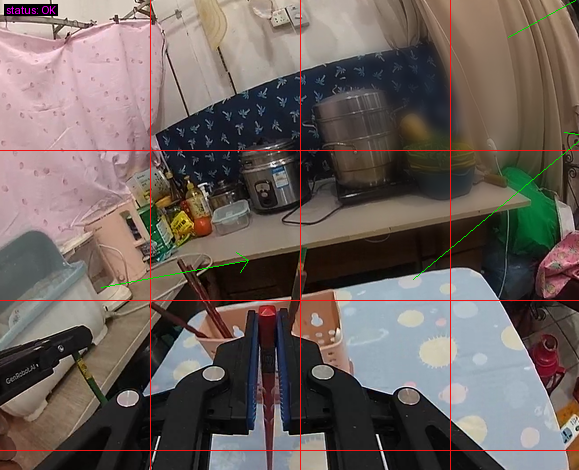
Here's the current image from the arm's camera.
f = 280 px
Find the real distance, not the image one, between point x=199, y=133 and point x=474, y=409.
About 142 centimetres.

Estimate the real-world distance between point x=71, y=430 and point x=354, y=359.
About 51 centimetres, straight-line.

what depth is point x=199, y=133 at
Its depth is about 126 centimetres.

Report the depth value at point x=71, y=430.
Close to 27 centimetres.

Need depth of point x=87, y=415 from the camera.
Its depth is about 31 centimetres.

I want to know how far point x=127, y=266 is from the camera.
About 77 centimetres.

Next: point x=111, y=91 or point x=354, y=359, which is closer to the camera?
Should be point x=354, y=359.

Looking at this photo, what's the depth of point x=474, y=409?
Close to 24 centimetres.

